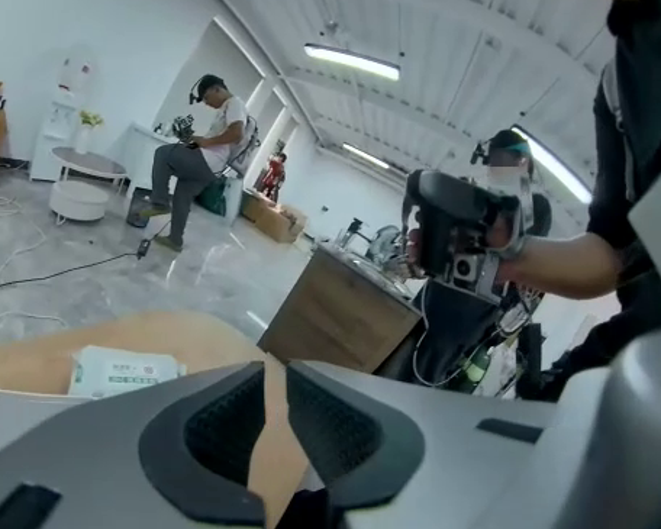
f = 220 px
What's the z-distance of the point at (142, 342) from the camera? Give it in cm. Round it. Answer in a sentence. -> The depth is 34 centimetres.
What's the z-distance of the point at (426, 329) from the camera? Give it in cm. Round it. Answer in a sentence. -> The depth is 82 centimetres.
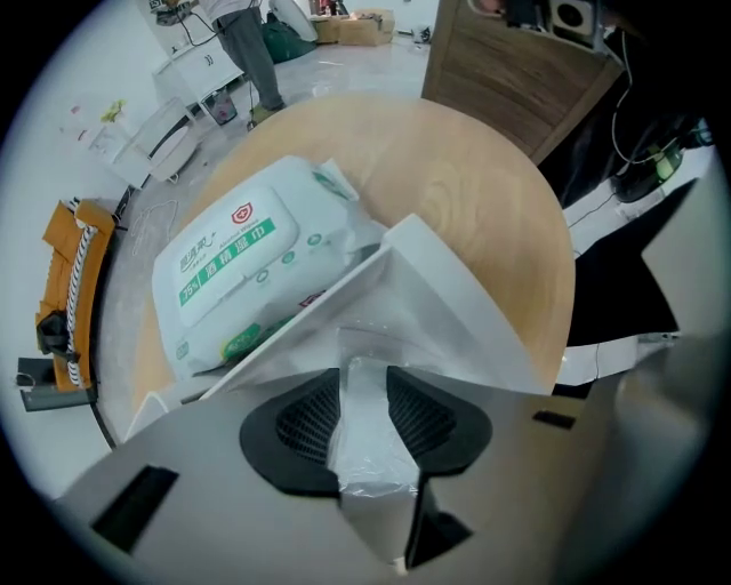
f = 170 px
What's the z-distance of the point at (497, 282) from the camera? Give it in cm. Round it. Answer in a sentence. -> The depth is 14 centimetres.
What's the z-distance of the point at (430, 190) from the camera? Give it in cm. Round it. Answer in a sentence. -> The depth is 16 centimetres.
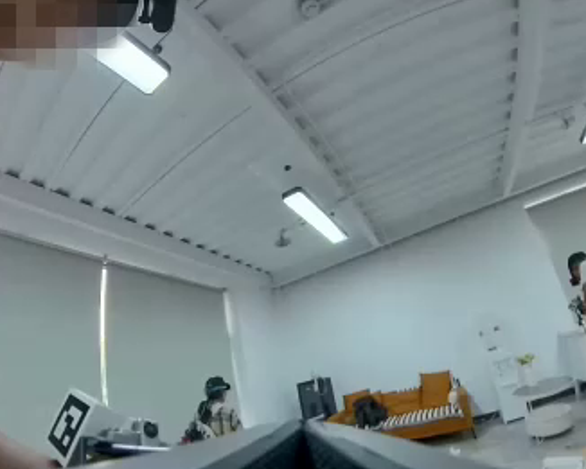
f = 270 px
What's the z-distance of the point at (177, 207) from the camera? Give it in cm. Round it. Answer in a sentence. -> The depth is 278 centimetres.
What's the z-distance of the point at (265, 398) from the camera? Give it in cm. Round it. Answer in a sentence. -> The depth is 342 centimetres.
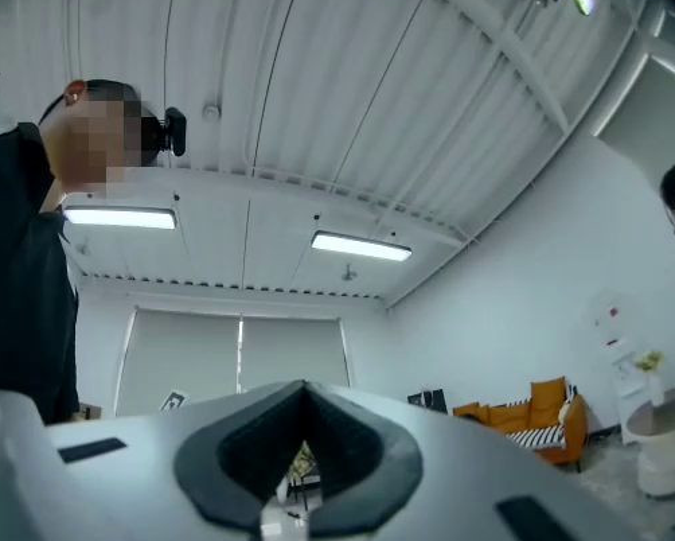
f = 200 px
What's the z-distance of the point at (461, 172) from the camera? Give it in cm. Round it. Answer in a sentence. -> The depth is 199 centimetres.
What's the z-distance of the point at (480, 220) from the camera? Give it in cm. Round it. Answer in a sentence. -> The depth is 248 centimetres.
